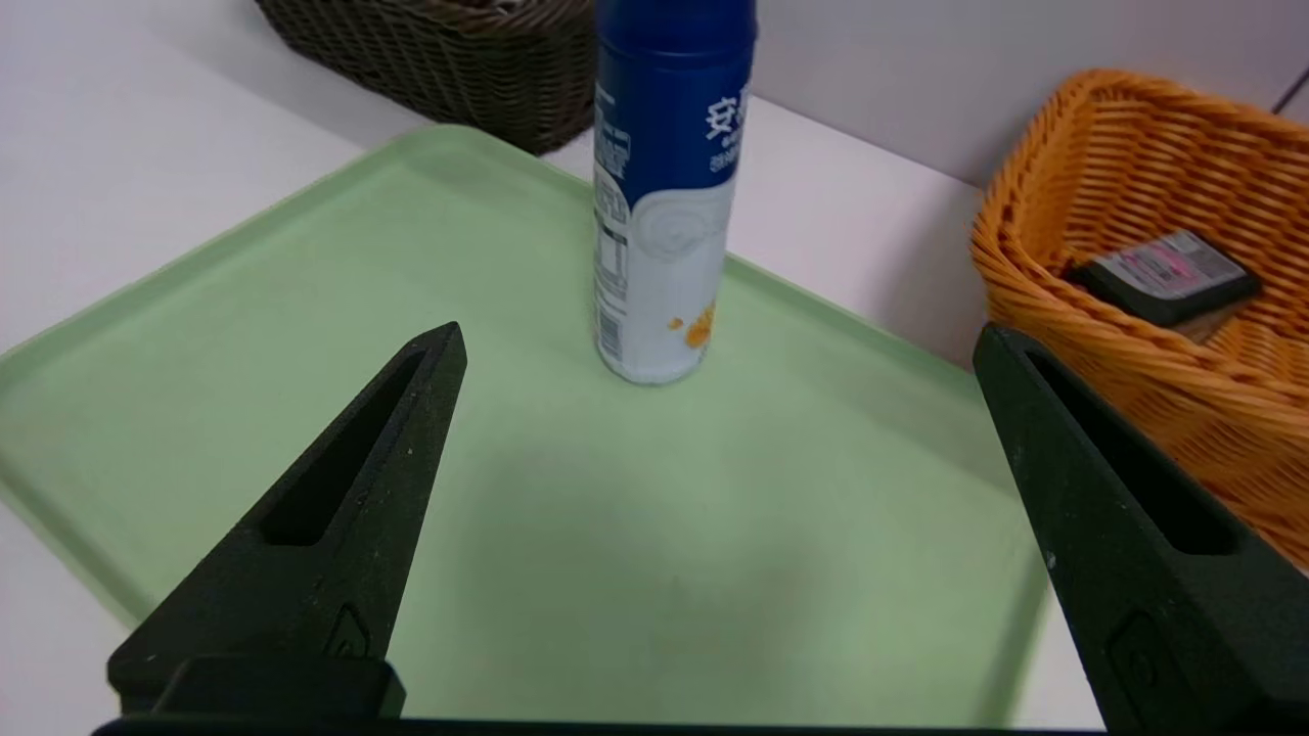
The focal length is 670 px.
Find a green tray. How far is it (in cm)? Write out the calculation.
Pixel: (307, 336)
Edge pixels: (91, 307), (1042, 627)
Size in the image = √((1042 − 91)² + (627 − 307)²) = 1003 px
True size ≈ 40.7 cm
Depth = focal length × true size ÷ size in the image = 670 × 40.7 ÷ 1003 = 27.2 cm
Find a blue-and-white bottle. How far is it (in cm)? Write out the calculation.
Pixel: (666, 193)
Edge pixels: (594, 190), (733, 193)
Size in the image = √((733 − 594)² + (193 − 190)²) = 139 px
True size ≈ 4.7 cm
Depth = focal length × true size ÷ size in the image = 670 × 4.7 ÷ 139 = 22.7 cm
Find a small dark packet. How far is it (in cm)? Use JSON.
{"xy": [1167, 275], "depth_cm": 27.5}
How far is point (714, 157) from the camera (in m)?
0.20
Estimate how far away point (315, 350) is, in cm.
29.3
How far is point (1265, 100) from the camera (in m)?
0.31
